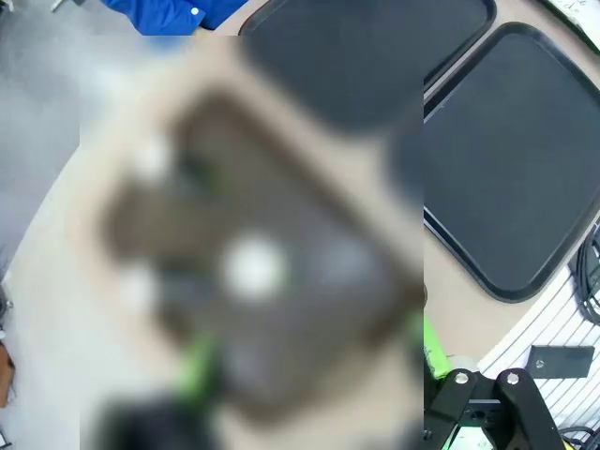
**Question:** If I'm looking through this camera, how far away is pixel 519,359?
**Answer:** 468 mm

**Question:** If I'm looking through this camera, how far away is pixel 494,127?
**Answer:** 368 mm

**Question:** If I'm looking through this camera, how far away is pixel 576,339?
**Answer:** 448 mm

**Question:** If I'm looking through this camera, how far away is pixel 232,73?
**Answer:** 442 mm

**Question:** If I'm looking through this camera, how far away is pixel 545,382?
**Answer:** 450 mm

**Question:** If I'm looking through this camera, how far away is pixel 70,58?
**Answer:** 1371 mm

